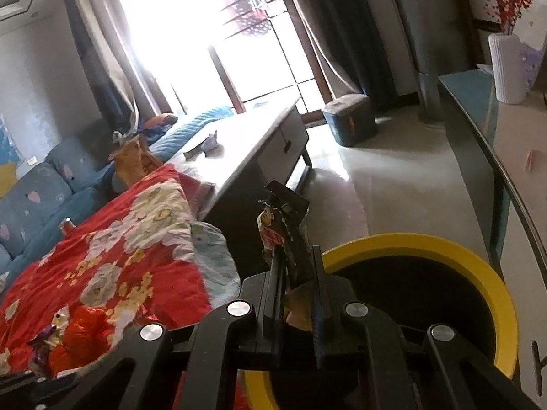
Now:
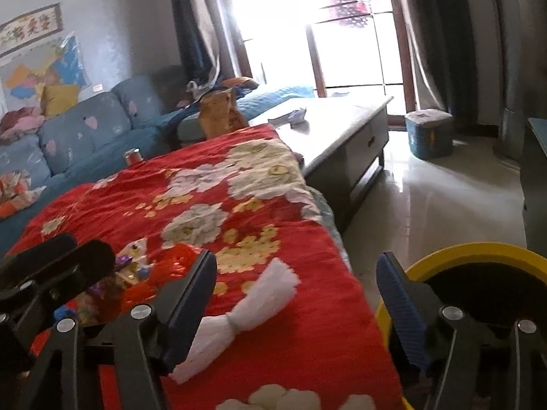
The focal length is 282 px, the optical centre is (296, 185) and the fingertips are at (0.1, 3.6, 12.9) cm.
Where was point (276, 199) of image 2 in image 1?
[154, 246]
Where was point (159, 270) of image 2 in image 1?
[67, 332]
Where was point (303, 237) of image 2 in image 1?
[171, 279]
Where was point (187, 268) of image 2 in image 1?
[85, 327]
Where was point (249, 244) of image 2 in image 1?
[134, 294]
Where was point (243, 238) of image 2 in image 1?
[131, 290]
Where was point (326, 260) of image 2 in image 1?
[186, 298]
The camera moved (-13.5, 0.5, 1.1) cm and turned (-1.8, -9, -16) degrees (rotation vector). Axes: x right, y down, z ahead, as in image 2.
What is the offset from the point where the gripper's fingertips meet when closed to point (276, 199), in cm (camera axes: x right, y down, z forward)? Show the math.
Same point in image 1: (154, 246)
Lens distortion: too large to triangulate
Depth ≈ 39.2 cm
Right of the camera = (x - centre x) · depth / focal length = (276 - 296) · 39.2 / 282 = -2.8 cm
Down from the camera = (y - centre y) · depth / focal length = (199 - 185) · 39.2 / 282 = 1.9 cm
From the fingertips = (right, down, depth) - fingertips = (-2.8, 1.9, 39.2) - (0.1, 3.6, 12.9) = (-2.9, -1.7, 26.3) cm
Between the fingers? no
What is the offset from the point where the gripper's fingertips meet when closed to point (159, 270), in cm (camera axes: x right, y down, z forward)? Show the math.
Same point in image 1: (67, 332)
Lens distortion: too large to triangulate
Depth ≈ 25.0 cm
Right of the camera ≈ -13.8 cm
Down from the camera ≈ 8.5 cm
From the fingertips = (right, down, depth) - fingertips = (-13.8, 8.5, 25.0) - (0.1, 3.6, 12.9) = (-13.9, 4.9, 12.1) cm
Between the fingers? no
